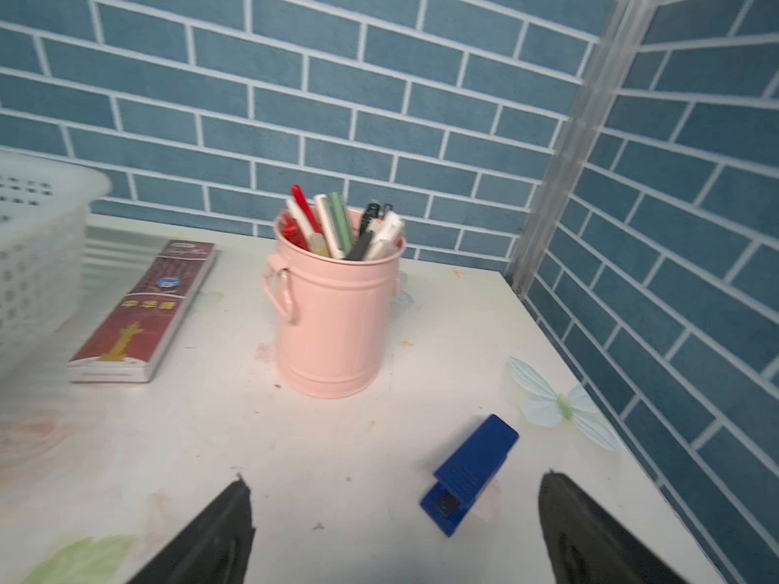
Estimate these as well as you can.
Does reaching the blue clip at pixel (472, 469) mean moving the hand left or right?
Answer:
Right.
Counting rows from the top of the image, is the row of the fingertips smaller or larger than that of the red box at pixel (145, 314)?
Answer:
Larger.
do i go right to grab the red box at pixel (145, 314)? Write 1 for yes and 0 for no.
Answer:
0
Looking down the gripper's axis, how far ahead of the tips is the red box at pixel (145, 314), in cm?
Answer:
Approx. 17.8 cm.
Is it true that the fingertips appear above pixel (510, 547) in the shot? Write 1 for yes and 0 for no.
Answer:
1.
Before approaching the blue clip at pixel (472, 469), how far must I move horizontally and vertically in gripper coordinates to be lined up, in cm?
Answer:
5.2 cm right; 9.5 cm down.
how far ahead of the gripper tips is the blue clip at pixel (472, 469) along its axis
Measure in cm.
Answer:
Approx. 8.0 cm.
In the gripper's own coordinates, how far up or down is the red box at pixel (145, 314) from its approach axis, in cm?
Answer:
4.4 cm down.
